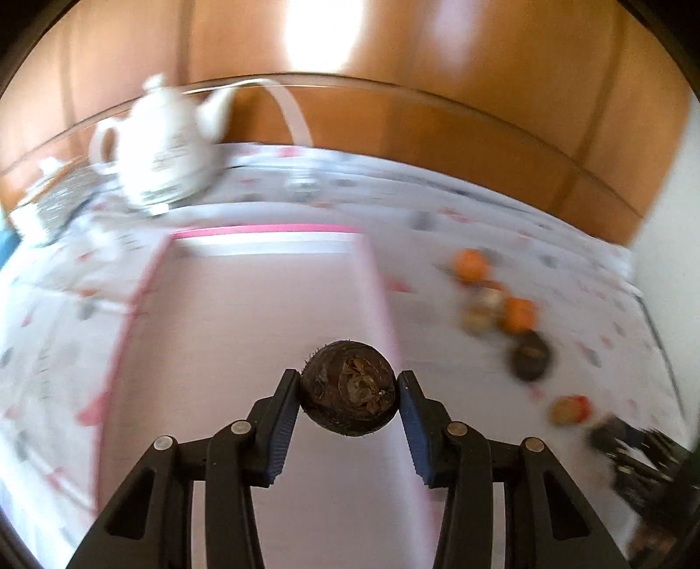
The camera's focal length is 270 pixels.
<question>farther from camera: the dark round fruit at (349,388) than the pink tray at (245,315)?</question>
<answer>Nope.</answer>
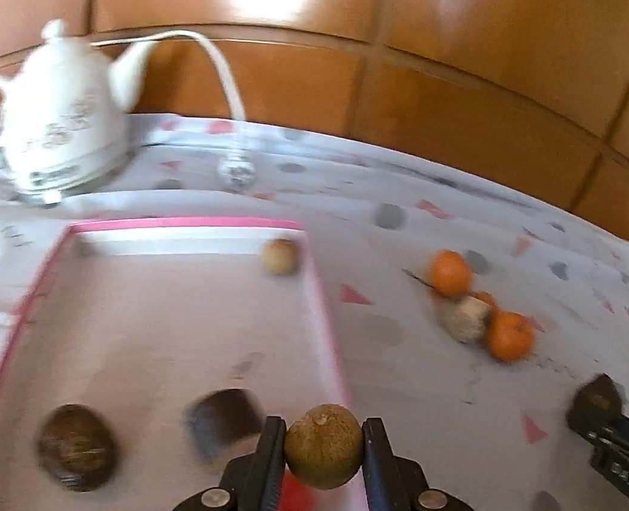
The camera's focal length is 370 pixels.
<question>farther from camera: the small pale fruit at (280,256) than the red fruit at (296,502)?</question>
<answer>Yep.</answer>
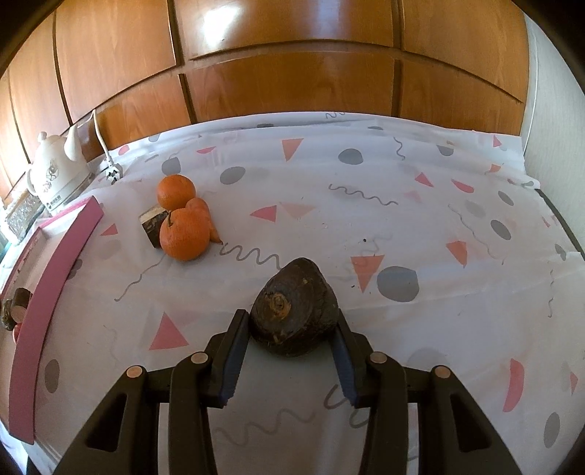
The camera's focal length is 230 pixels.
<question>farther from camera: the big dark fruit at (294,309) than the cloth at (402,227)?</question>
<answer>Nope.</answer>
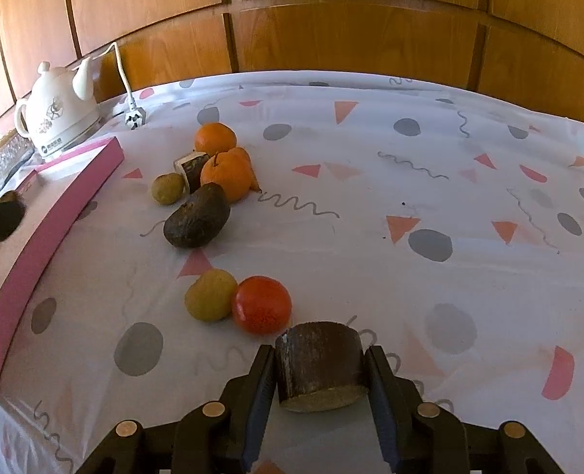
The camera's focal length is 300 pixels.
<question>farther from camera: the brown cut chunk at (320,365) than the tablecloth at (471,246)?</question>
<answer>Nope.</answer>
